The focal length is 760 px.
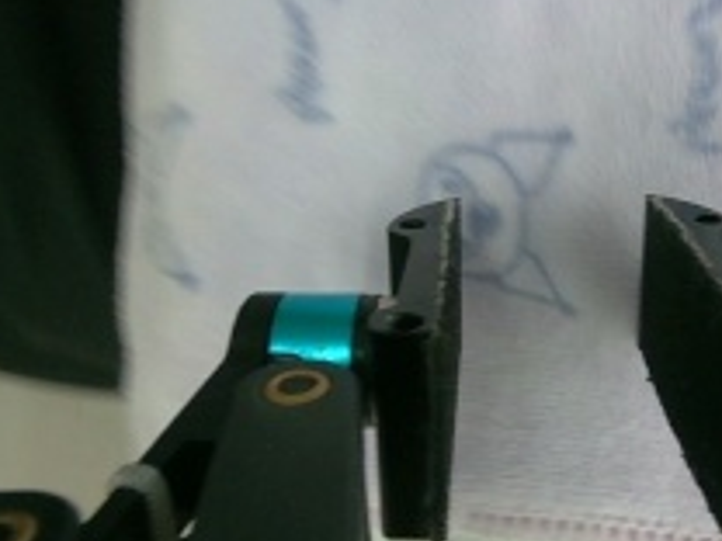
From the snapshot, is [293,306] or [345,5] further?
[345,5]

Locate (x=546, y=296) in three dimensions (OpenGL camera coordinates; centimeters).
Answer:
(3.5, -0.5, -13.8)

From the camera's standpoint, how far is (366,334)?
8.5cm

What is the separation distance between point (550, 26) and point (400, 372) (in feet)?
0.283

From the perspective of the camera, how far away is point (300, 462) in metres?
0.065

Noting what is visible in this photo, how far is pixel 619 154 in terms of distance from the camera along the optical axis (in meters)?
0.136

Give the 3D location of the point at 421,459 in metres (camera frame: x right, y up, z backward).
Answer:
(0.007, -0.020, -0.080)

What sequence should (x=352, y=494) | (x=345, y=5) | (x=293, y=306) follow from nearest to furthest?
(x=352, y=494) < (x=293, y=306) < (x=345, y=5)

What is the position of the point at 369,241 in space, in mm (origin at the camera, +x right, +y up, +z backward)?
(2, 6, -146)

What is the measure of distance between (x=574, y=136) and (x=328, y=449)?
94 mm

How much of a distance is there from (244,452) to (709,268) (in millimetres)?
53

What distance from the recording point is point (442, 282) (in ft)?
0.278

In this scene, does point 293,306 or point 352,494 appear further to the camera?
point 293,306

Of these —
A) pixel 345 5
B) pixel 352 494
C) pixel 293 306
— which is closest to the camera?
pixel 352 494

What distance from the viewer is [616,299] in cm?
13.6

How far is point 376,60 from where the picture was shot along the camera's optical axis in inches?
5.74

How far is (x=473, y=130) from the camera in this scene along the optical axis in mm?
143

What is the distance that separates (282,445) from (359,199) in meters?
0.083

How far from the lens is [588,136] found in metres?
0.137

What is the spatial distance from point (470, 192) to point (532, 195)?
0.47 inches

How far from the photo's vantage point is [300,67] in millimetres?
149

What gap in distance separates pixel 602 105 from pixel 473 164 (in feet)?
0.088
